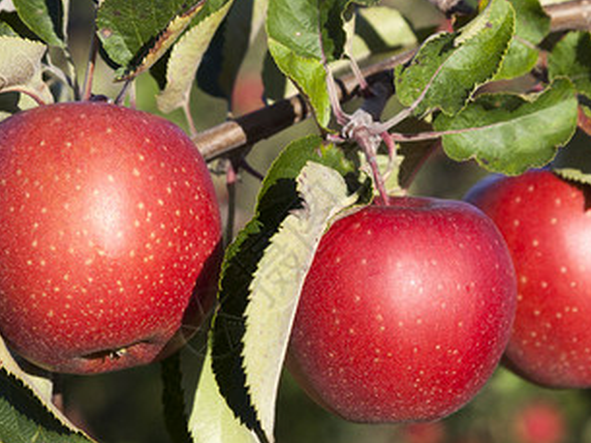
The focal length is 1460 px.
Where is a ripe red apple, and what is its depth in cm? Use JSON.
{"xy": [88, 235], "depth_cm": 38.9}
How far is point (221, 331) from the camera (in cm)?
39.4
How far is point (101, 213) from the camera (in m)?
0.390
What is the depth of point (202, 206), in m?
0.407
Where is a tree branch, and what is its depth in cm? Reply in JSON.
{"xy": [349, 88], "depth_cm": 45.7}
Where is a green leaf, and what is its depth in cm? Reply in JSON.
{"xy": [260, 283], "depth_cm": 37.2}
